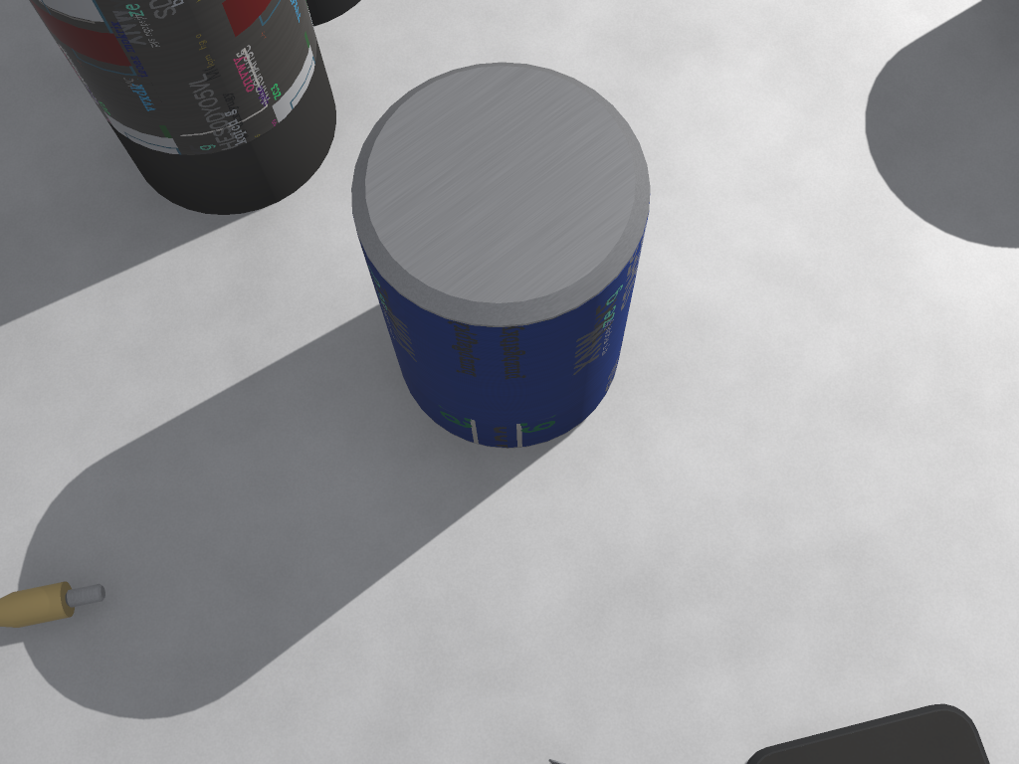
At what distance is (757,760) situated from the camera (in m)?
0.318

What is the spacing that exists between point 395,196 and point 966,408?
0.208 metres

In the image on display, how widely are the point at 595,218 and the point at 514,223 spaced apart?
0.019m

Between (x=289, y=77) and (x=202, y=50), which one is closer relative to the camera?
(x=202, y=50)

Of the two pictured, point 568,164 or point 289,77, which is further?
point 289,77

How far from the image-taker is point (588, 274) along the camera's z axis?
259mm

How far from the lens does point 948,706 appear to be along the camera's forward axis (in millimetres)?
322

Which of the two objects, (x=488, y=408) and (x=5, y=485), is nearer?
(x=488, y=408)

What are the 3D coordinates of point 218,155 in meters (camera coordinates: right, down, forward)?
(-0.094, -0.073, 0.356)

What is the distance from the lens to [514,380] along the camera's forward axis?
295 mm

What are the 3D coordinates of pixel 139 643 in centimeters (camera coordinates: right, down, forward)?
(-11.4, 8.1, 34.0)

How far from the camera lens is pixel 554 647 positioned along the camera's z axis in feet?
1.107

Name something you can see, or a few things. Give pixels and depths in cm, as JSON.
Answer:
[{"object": "plug", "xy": [46, 603], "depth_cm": 33.4}]

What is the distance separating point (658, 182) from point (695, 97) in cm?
3.8

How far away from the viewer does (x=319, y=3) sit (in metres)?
0.408

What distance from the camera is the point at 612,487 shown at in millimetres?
354

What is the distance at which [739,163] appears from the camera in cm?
39.4

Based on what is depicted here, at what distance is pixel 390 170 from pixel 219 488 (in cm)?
13.9
